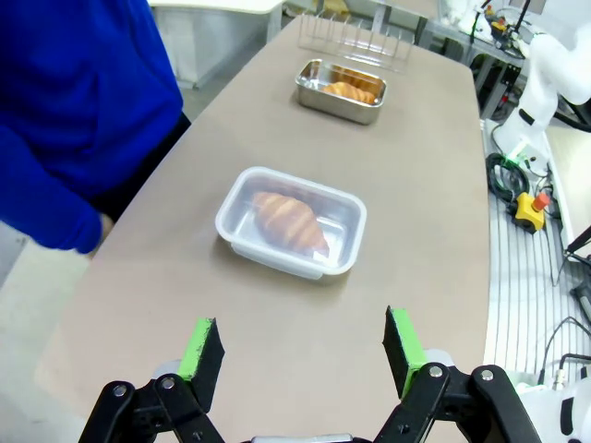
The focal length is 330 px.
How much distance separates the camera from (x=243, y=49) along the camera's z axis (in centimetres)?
247.0

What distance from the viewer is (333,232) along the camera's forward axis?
0.514m

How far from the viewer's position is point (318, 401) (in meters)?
0.373

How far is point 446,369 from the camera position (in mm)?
96

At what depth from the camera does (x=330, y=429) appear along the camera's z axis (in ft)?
1.161

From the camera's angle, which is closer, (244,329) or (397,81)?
(244,329)

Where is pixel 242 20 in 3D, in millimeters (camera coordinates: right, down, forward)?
(-415, -1600, 2246)

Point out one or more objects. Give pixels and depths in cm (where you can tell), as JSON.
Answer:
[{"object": "lidded container", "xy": [291, 221], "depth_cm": 47.2}, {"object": "open container", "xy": [340, 89], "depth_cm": 66.0}, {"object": "wire rack", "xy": [355, 37]}, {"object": "table", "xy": [434, 240], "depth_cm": 52.4}]

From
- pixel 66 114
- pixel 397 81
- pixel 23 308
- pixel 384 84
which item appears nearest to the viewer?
pixel 66 114

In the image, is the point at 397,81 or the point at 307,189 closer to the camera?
the point at 307,189

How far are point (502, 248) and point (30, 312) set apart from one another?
1863 mm

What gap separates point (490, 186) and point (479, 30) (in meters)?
1.240

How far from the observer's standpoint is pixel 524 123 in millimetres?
784

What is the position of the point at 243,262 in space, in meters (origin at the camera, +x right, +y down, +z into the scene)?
(-0.074, 0.051, 0.470)

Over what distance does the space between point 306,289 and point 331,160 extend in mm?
257

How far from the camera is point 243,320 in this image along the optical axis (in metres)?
0.422

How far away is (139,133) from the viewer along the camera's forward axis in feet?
1.657

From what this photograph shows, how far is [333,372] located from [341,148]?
1.323ft
